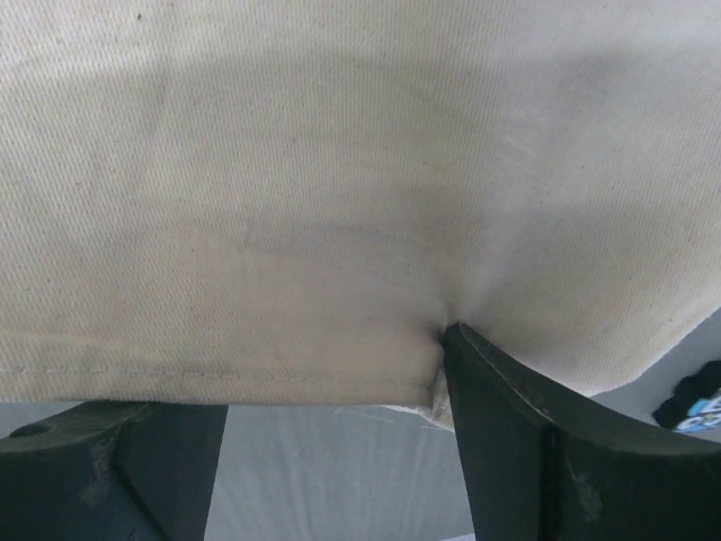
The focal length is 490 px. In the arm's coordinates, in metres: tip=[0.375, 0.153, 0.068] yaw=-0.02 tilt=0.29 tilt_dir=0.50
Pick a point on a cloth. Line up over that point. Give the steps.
Cloth: at (212, 191)
Going straight down, the gripper lands at: (338, 335)
Error right in the picture: about -0.028 m
Error up in the picture: about 0.052 m
Picture right, in the arm's axes = (cos(yaw), sin(yaw)) = (cos(-0.02), sin(-0.02)) = (1.000, -0.020)
Picture up, in the arm's axes = (-sin(yaw), cos(yaw)) = (0.020, 1.000)
Move = error right * picture right + error up * picture up = -0.028 * (1.000, -0.020) + 0.052 * (0.020, 1.000) = (-0.027, 0.053) m
New position = tip + move = (0.375, 0.153) + (-0.027, 0.053) = (0.348, 0.206) m
Distance to move = sqrt((-0.027)^2 + 0.053^2) = 0.059 m
Lined up before moving (within 0.02 m)? 0.059 >= 0.02, so no
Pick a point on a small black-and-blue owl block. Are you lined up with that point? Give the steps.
Small black-and-blue owl block: at (720, 389)
Going straight down, the gripper lands at: (338, 335)
Error right in the picture: about 0.281 m
Error up in the picture: about -0.171 m
Picture right, in the arm's axes = (cos(yaw), sin(yaw)) = (cos(-0.02), sin(-0.02)) = (1.000, -0.020)
Picture up, in the arm's axes = (-sin(yaw), cos(yaw)) = (0.020, 1.000)
Move = error right * picture right + error up * picture up = 0.281 * (1.000, -0.020) + (-0.171) * (0.020, 1.000) = (0.278, -0.177) m
New position = tip + move = (0.375, 0.153) + (0.278, -0.177) = (0.653, -0.024) m
Distance to move = sqrt(0.278^2 + (-0.177)^2) = 0.330 m
Lined up (within 0.02 m)? 0.330 >= 0.02, so no
